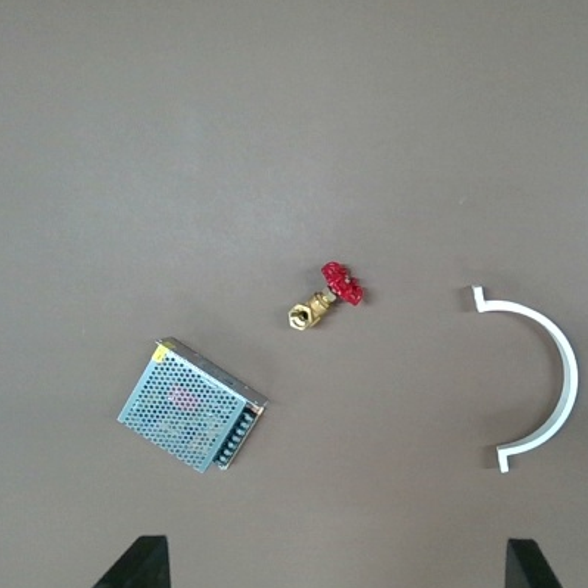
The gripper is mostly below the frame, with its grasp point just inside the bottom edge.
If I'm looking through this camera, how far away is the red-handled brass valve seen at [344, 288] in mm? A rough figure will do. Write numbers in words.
Five hundred sixty-seven millimetres.
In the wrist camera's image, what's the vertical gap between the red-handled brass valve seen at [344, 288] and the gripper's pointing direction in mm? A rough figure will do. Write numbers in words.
Up: ninety-two millimetres.
